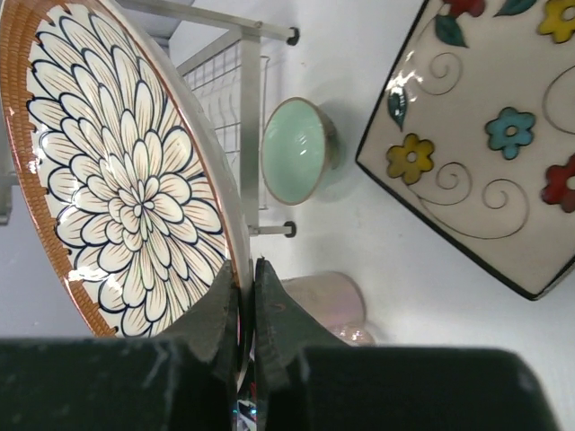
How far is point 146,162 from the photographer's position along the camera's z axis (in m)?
0.18

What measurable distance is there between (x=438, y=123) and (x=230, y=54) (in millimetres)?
438

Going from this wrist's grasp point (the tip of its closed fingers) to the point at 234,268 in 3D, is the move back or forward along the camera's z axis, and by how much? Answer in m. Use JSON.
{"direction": "back", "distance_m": 0.029}

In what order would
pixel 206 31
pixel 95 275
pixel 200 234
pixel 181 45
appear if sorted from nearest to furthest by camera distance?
pixel 200 234 < pixel 95 275 < pixel 206 31 < pixel 181 45

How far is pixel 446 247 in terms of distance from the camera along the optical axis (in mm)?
361

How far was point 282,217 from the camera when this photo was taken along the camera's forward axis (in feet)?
1.85

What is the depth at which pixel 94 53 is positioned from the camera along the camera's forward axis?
167mm

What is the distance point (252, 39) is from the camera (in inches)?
19.79

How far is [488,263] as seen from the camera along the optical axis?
314 millimetres

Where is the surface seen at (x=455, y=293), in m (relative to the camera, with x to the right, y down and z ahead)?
(0.148, 0.069, 0.357)

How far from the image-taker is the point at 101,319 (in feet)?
0.78

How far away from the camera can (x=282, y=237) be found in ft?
1.85

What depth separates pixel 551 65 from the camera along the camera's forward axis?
28.5 cm

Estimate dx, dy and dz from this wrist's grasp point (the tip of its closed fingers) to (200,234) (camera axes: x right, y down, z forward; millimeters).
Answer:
(-24, -10, 24)

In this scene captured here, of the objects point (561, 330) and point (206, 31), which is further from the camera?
point (206, 31)

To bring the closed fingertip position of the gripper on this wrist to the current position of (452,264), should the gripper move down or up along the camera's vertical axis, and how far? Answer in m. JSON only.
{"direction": "down", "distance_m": 0.025}

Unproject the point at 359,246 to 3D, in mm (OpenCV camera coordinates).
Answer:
(80, 35, 447)

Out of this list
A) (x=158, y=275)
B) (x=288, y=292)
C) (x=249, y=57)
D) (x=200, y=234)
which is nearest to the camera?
(x=200, y=234)

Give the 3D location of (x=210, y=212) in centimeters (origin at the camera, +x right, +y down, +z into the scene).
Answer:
(-3.3, -0.1, 16.2)

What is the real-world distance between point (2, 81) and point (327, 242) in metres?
0.37

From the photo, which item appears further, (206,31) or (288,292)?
(206,31)

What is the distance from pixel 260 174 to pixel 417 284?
0.989 ft

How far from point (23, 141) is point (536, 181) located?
345 millimetres

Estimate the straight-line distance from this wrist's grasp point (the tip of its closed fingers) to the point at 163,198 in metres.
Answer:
0.06

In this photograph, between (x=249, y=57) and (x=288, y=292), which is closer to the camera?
(x=288, y=292)

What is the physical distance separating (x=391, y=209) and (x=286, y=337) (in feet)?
1.15

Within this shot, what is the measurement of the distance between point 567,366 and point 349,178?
0.842 feet
